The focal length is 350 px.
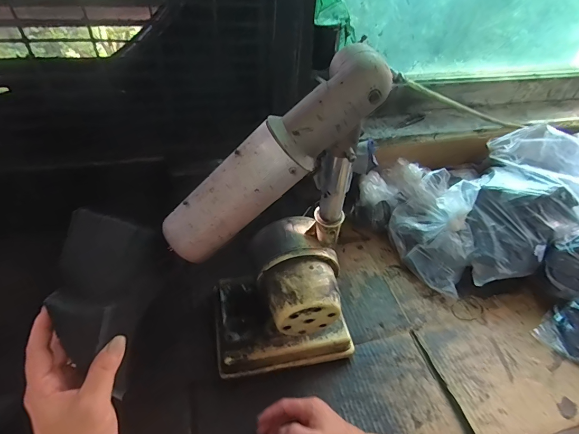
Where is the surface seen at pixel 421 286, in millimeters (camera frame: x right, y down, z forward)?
(261, 138, 689)

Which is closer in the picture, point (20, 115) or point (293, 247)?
point (293, 247)

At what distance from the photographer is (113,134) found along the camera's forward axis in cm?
58.7

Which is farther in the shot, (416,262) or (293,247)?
(416,262)

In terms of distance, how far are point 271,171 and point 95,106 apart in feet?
1.34

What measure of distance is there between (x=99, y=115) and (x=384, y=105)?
59.8 cm

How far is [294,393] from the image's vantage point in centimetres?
53.8

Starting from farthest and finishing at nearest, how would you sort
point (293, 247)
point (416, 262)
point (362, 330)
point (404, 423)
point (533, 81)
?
point (533, 81) > point (416, 262) > point (362, 330) > point (404, 423) > point (293, 247)

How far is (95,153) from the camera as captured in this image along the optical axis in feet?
1.95

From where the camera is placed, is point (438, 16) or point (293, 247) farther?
point (438, 16)

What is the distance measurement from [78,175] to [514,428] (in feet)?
2.62

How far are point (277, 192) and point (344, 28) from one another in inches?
17.96

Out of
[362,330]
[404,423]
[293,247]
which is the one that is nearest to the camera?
[293,247]

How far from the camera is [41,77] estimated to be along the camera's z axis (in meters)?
0.51

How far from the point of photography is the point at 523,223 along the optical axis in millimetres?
648

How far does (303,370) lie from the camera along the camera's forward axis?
559mm

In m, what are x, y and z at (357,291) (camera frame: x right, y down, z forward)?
(0.133, 0.144, 0.677)

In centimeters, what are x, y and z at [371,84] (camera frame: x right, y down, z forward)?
(6.7, -11.0, 28.9)

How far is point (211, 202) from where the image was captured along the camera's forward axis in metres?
0.34

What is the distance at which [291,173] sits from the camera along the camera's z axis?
1.050 feet

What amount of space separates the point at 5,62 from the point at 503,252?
860 mm

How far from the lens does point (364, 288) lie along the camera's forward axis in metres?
0.68

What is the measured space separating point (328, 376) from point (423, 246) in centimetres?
31.9
